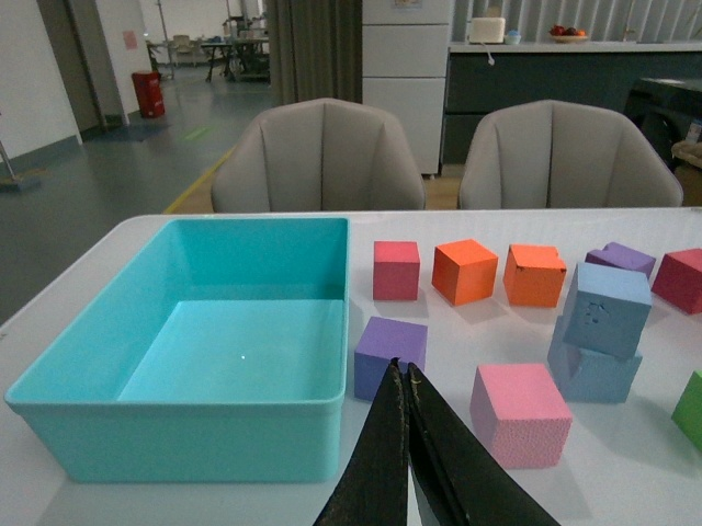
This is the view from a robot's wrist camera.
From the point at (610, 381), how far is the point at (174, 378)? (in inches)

Best guess: 17.0in.

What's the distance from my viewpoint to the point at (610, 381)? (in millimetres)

Maybe 406mm.

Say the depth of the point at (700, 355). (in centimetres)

48.4cm or so.

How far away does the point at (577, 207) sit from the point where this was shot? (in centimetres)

Depth: 104.2cm.

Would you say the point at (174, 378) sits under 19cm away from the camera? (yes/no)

no

